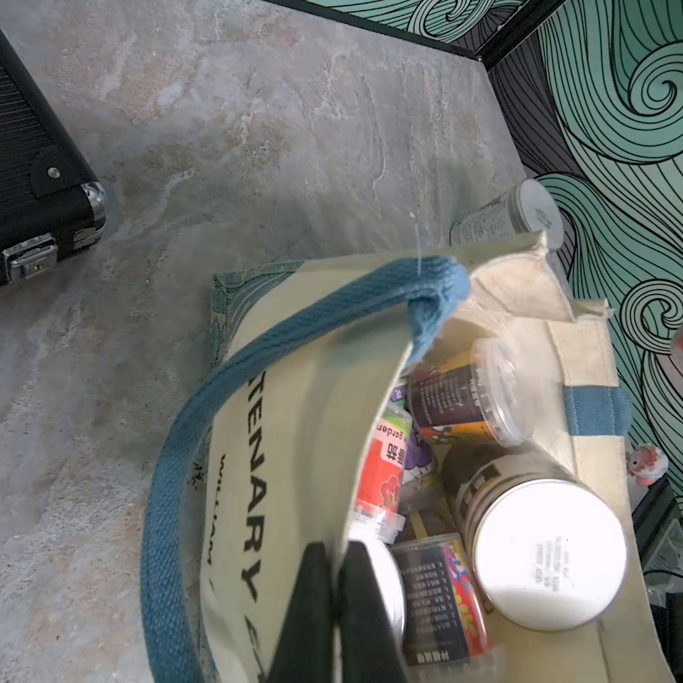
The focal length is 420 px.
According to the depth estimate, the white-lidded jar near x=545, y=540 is 22.9 cm from the camera.
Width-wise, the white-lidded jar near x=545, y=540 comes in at 7.8 cm.
